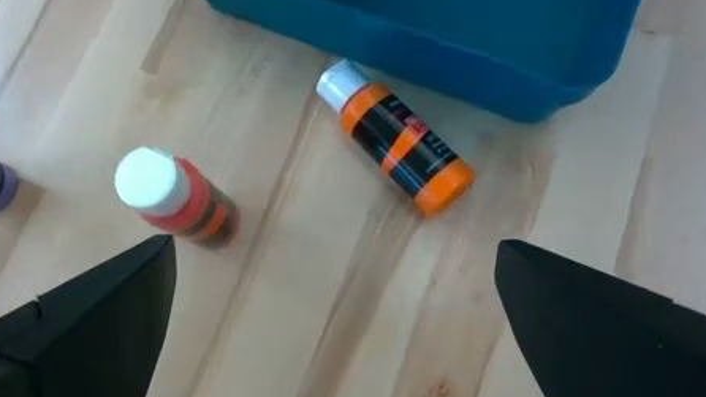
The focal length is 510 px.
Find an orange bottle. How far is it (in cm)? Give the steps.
Pixel: (425, 166)
Opposite edges: (326, 70), (455, 199)
Apparent span = sqrt((455 - 326)**2 + (199 - 70)**2) = 182 px
Real span ~ 10.2 cm
Depth = focal length * real span / apparent span = 510 * 10.2 / 182 = 28.6 cm
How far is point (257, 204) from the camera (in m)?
0.306
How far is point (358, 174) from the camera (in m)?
0.302
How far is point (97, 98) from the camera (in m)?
0.342
